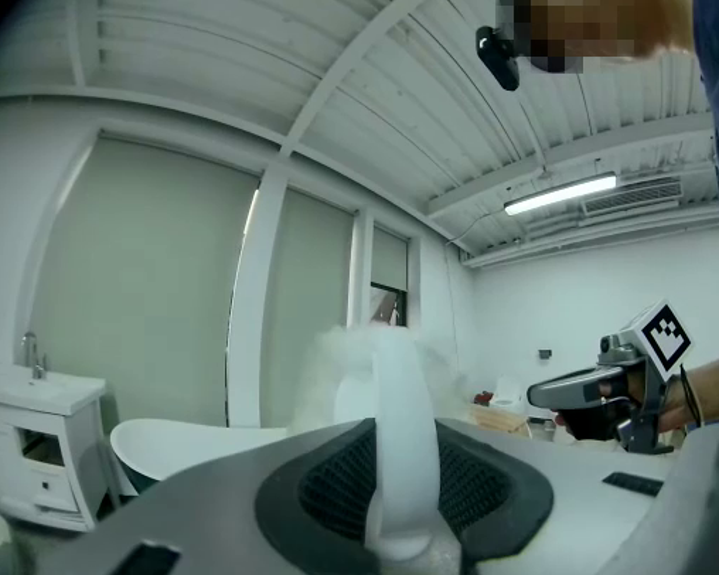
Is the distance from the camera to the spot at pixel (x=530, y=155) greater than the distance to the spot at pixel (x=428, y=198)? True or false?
false

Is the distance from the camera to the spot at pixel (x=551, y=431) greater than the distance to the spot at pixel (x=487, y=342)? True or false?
false

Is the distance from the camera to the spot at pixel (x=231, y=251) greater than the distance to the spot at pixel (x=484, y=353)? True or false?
false

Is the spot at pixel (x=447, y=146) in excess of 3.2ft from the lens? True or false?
true

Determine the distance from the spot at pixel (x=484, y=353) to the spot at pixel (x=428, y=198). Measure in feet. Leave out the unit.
7.8

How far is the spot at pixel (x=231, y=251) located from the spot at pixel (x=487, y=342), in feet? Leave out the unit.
11.0

